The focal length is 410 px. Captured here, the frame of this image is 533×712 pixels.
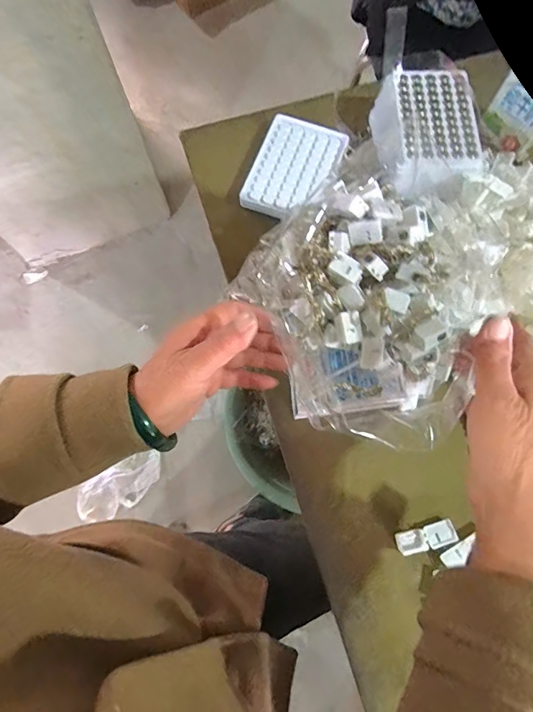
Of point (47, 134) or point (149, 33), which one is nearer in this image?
point (47, 134)

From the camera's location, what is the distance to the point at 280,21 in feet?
4.652

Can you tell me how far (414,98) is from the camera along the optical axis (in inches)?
17.86

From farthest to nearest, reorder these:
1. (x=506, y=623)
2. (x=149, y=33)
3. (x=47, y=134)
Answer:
(x=149, y=33) > (x=47, y=134) > (x=506, y=623)

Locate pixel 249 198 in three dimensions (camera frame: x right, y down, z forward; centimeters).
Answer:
(-1.9, -18.1, 47.2)

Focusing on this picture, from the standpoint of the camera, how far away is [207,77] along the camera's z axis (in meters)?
1.444

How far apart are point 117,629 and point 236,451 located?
28.35 inches

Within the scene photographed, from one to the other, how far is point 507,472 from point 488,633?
3.40 inches

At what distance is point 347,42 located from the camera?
55.71 inches

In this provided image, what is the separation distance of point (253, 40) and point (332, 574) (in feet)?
5.540

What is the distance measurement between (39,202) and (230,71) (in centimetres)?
87.7

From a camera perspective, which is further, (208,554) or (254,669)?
(208,554)

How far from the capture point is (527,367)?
0.282 meters

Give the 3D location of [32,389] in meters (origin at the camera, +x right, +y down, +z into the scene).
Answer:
(-0.170, 0.024, 0.298)

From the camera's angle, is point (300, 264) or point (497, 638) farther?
point (300, 264)

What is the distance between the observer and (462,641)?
0.738 ft

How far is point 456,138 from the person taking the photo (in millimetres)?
440

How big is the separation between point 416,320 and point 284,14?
1.570m

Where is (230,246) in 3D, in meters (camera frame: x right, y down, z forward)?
(-0.043, -0.133, 0.495)

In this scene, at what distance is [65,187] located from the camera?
1.020m

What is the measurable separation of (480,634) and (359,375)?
8.69 inches

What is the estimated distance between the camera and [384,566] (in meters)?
0.384

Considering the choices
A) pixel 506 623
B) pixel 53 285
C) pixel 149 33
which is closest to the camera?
pixel 506 623
